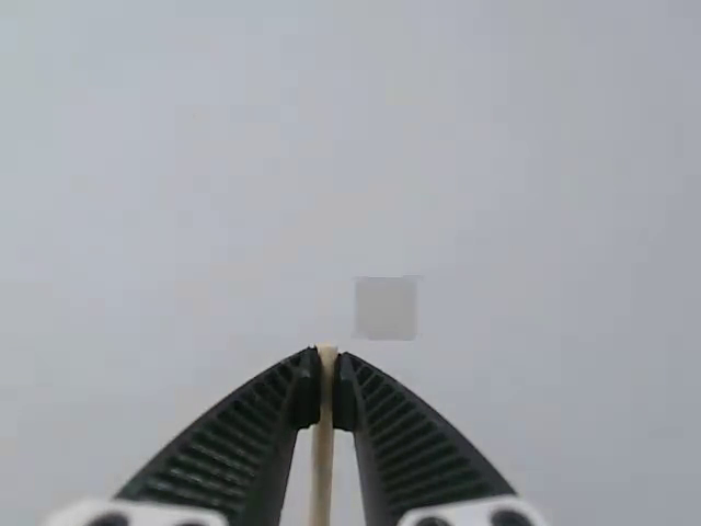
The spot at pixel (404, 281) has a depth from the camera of 46.3 cm.
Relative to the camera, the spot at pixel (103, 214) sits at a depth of 46.8 cm.
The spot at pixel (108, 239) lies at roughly 46.8 cm from the camera.
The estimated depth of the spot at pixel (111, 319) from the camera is 46.8 cm.
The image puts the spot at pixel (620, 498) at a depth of 45.5 cm.
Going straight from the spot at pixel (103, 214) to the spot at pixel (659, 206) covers 51.8 cm.
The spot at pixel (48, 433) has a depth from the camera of 47.2 cm.
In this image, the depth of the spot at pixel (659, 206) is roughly 45.7 cm.
